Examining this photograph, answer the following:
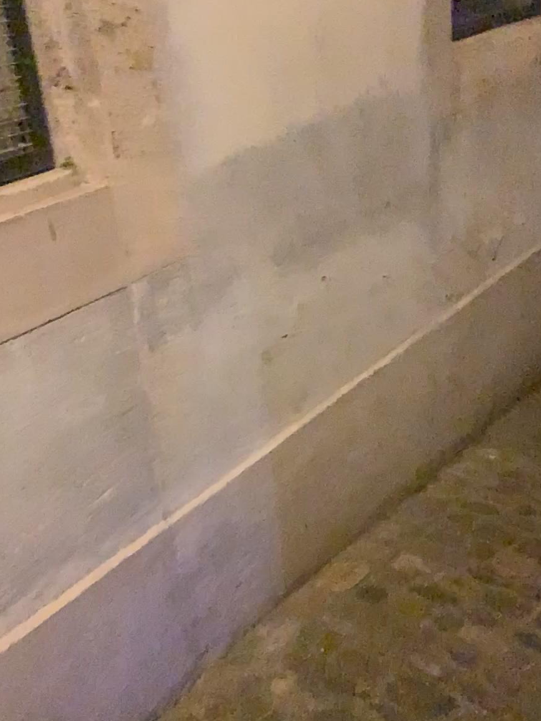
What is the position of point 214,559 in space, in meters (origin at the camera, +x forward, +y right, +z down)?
(1.88, -0.11, 0.38)

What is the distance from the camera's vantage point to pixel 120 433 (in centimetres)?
163

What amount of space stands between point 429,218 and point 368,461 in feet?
2.00

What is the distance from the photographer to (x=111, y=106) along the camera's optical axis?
1508mm

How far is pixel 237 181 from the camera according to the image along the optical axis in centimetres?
179

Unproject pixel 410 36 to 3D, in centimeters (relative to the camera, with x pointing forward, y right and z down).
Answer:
(223, 31, -72)

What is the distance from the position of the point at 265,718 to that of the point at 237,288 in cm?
78

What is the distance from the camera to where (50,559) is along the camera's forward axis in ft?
5.06

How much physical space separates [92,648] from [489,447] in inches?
58.3

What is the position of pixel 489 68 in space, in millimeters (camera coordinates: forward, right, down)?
(2633, 577, -764)

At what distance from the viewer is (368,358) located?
7.44 feet

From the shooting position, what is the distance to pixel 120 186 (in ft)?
5.08

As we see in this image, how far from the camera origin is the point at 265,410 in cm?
197

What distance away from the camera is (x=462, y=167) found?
2544 mm

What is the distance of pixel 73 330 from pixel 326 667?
2.78ft

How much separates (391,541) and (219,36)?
1.21 m

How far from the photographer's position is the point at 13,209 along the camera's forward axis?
1406 millimetres
